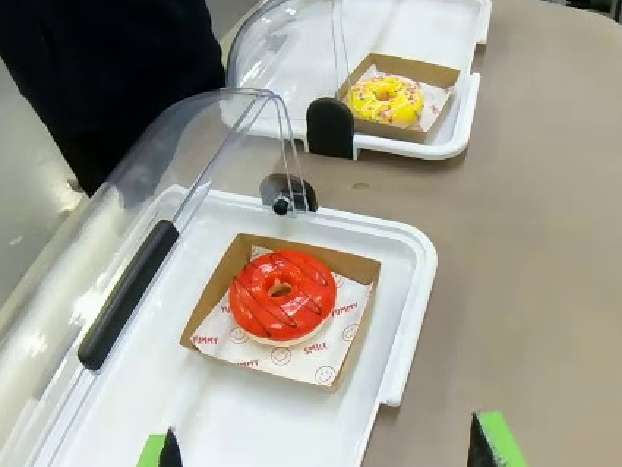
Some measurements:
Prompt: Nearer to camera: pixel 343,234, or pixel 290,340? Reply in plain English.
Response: Should be pixel 290,340.

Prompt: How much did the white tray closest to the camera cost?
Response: I can't tell the tray's price from the photo.

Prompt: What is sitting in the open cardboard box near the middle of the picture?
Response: It is a donut with red icing and dark drizzled lines.

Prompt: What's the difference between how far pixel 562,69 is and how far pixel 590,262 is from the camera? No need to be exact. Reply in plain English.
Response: Approximately 23 centimetres.

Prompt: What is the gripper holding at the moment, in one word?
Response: Nothing

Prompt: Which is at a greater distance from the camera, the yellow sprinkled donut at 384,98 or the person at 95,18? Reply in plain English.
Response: Probably the yellow sprinkled donut.

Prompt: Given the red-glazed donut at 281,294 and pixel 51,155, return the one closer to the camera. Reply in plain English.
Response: The red-glazed donut at 281,294 is the nearer one.

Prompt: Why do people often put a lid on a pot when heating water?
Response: A lid traps heat and steam, so the water comes to a boil faster.

